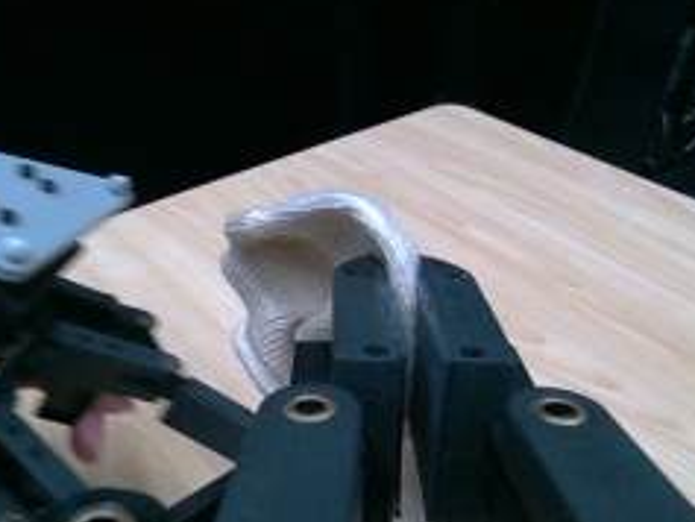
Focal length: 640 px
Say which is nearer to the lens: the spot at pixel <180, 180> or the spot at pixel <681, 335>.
The spot at pixel <681, 335>
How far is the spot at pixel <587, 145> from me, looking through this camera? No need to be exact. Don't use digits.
One hundred forty-six centimetres
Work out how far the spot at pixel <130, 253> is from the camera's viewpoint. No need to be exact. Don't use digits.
Forty-four centimetres
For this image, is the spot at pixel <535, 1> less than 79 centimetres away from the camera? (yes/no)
No
